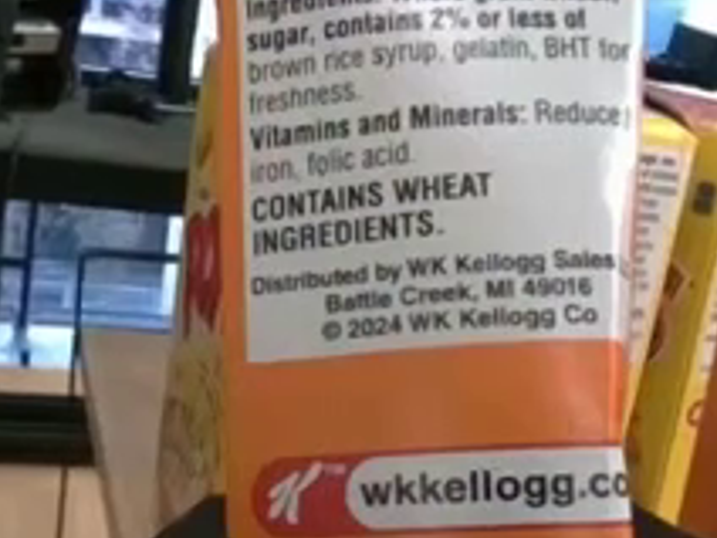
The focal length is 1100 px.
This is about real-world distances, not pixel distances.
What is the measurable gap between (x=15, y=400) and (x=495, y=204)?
2.170 ft

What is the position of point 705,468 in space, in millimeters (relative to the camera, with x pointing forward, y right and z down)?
(144, 45, 26)

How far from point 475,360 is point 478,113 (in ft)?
0.067

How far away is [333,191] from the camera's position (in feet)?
0.299

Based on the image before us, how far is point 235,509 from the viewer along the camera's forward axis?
0.088 metres

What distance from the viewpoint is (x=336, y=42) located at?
94 millimetres

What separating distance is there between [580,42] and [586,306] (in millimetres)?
22

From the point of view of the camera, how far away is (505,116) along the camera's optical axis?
0.091 m

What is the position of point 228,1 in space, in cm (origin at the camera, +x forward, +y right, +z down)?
(9.7, -1.1, -2.3)

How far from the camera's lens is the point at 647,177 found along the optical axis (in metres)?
0.239

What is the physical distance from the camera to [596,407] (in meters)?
0.086

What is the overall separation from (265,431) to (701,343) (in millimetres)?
189

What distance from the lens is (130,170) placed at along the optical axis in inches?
42.51

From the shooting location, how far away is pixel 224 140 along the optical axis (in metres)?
0.095

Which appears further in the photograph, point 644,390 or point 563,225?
point 644,390

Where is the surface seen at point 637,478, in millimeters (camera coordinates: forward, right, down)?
(265, 67, 51)

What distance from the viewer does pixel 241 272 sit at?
9.2 cm

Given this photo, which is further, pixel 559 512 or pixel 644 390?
pixel 644 390
